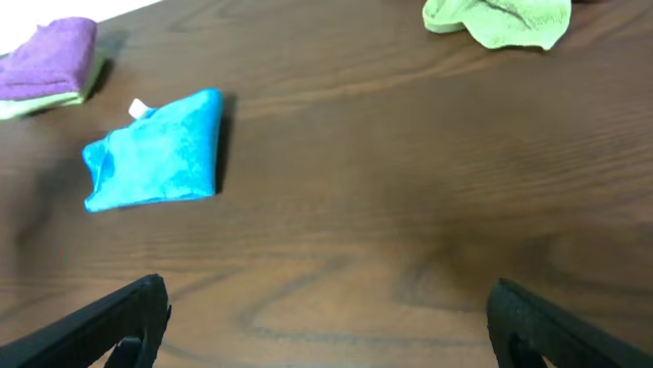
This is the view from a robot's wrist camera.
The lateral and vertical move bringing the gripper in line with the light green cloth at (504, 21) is 18 centimetres right and 8 centimetres up.
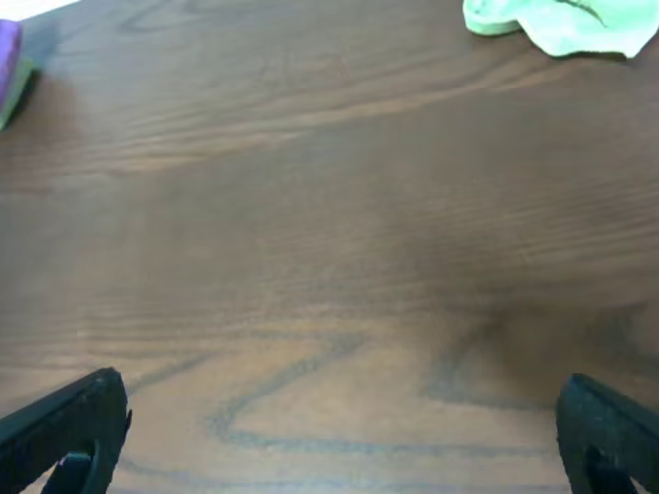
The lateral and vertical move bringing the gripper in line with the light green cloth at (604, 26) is 19 centimetres right and 8 centimetres up.
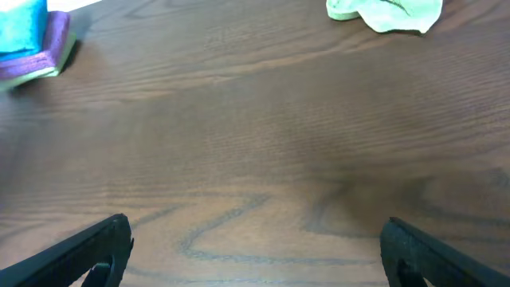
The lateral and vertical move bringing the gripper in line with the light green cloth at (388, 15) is 17 centimetres right and 8 centimetres up.
